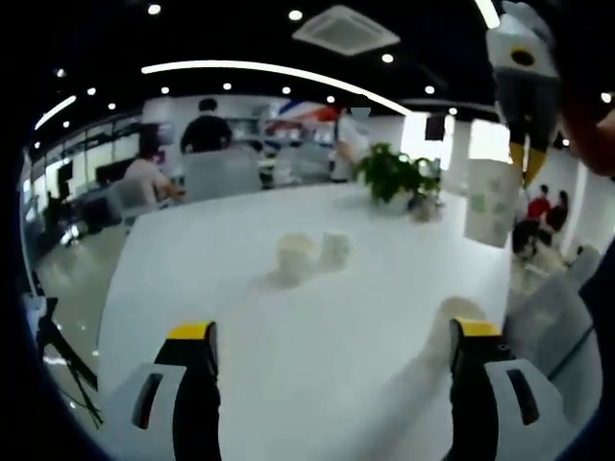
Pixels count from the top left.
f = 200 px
(1) Work out how far the spot at pixel <180, 230> is from the camera's viewpoint. Give it in inches. A rough figure will do. Tell me briefly.
Solution: 23 inches.
(2) Tell me the distance from the camera to the white table near <211, 279>. Give it in inches. A rough figure will do. Tell me briefly.
Solution: The white table near <211, 279> sits about 15 inches away.
(3) is there a potted green plant here
Solution: yes
